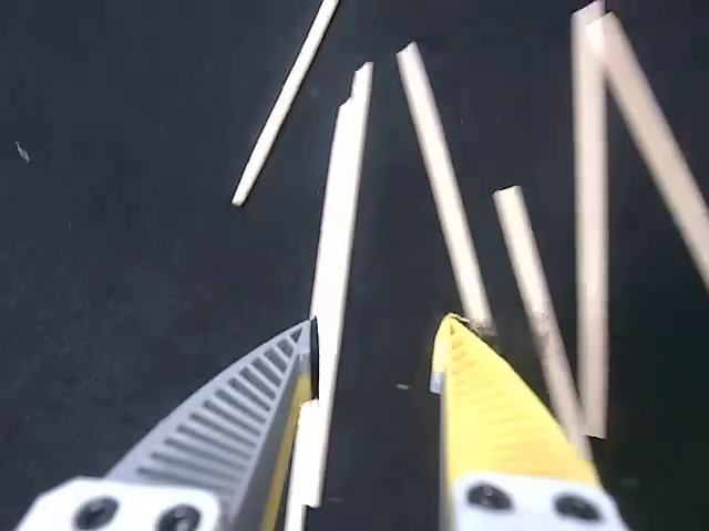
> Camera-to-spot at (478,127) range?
224 millimetres
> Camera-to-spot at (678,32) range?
225 millimetres
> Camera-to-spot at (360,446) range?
208 millimetres
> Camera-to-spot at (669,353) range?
207 millimetres
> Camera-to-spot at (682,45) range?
224 millimetres
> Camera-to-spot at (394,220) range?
220 millimetres
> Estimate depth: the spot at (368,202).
221 millimetres
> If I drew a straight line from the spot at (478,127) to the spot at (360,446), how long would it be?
146 millimetres
